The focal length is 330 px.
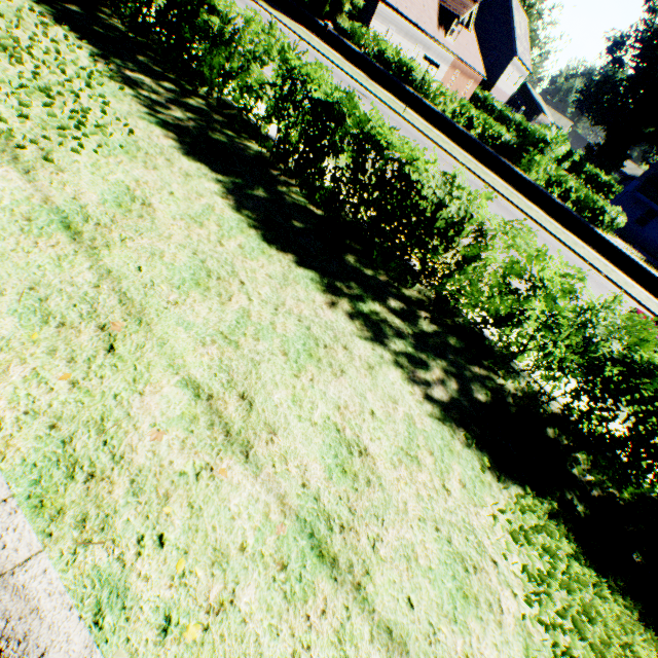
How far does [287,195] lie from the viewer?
605 centimetres

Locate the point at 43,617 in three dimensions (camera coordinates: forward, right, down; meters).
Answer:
(1.78, -1.54, 1.56)

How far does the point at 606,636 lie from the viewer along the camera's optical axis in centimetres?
315

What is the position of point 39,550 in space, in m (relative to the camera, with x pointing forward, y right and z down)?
(1.93, -1.70, 1.30)

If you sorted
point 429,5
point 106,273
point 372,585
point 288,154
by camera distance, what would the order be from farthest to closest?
point 429,5 > point 288,154 > point 106,273 > point 372,585

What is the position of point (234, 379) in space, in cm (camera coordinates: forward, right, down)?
(320, -91, 49)

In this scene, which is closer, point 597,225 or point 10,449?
point 10,449

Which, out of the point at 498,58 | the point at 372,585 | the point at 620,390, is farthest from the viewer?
the point at 498,58

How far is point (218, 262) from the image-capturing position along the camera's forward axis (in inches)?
163

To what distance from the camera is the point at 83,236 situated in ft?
11.4

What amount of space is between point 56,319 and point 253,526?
239 centimetres

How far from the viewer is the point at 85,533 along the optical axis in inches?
81.3

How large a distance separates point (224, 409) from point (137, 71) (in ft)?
24.5

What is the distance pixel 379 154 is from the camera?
187 inches

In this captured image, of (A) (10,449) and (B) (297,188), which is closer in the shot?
(A) (10,449)

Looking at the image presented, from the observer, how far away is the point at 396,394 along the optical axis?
13.3ft

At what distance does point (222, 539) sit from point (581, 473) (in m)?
4.85

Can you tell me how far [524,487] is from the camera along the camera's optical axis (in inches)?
156

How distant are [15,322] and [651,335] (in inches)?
259

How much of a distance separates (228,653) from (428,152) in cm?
1617

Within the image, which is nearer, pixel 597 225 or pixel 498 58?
pixel 597 225

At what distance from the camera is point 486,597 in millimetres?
2938

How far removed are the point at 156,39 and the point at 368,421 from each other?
400 inches
